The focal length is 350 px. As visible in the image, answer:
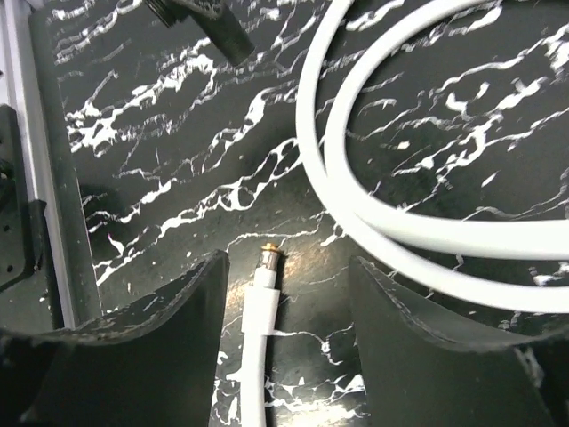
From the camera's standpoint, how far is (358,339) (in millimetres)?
127

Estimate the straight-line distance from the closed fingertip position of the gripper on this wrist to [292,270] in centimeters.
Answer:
9.1

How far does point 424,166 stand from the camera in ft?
0.779

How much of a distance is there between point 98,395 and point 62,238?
30.8cm

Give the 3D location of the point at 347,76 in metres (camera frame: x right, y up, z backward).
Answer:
(0.047, 0.112, -0.276)

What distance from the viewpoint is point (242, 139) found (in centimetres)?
28.2

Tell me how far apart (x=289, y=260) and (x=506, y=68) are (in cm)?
20.6

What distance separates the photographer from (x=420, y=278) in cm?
20.7

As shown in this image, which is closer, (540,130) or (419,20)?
(540,130)

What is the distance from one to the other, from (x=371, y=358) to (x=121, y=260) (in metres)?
0.231

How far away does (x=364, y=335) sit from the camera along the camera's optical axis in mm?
117

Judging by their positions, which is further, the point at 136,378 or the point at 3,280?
the point at 3,280

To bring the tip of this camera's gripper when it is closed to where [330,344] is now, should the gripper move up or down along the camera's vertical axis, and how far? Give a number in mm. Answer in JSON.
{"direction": "down", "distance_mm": 60}

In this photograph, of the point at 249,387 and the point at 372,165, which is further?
the point at 372,165

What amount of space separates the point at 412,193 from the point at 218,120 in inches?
6.65

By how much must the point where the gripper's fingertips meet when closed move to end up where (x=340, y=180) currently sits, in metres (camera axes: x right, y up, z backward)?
(0.035, 0.043, -0.072)

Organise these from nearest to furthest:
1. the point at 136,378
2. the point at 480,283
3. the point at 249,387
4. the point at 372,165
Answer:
the point at 136,378 → the point at 480,283 → the point at 249,387 → the point at 372,165

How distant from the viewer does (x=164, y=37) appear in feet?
1.132

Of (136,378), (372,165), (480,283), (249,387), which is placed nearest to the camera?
(136,378)

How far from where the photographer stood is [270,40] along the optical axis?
308 mm

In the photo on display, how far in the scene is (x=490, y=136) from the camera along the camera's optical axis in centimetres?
23.3

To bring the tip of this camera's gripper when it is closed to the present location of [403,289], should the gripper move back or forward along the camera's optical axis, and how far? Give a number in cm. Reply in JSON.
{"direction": "back", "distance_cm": 4.7}

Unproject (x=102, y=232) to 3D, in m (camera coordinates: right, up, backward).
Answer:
(-0.155, -0.013, -0.289)

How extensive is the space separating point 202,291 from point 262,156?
174 millimetres

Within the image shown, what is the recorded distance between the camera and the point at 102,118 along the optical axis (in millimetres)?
331

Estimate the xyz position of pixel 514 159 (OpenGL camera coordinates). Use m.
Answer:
(0.147, 0.037, -0.224)

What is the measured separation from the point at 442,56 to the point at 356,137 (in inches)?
3.57
